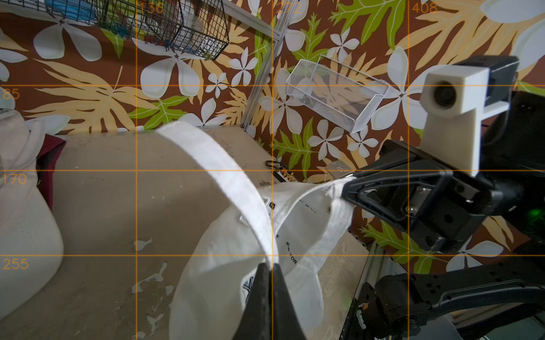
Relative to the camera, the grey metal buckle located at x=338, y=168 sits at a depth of 18 cm.
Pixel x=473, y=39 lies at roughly 46 cm from the camera.
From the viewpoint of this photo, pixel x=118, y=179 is 43 cm away.
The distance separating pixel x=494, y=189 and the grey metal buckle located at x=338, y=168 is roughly 11 cm.
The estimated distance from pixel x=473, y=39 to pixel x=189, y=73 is 77 cm.
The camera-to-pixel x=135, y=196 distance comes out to 42 cm.
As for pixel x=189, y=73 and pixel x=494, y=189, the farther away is pixel x=189, y=73.
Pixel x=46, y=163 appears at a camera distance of 30 cm.
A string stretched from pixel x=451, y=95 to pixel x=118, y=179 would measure 57 cm.
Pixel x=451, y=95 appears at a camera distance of 15 cm.
